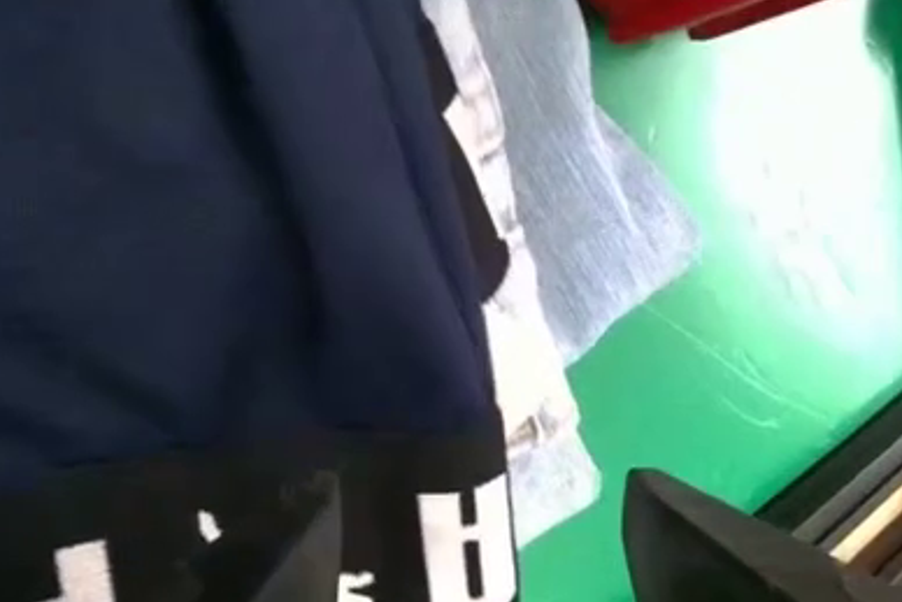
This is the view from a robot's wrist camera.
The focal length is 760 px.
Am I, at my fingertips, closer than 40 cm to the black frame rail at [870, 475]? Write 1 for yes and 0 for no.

1

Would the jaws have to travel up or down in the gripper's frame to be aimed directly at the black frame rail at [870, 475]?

down

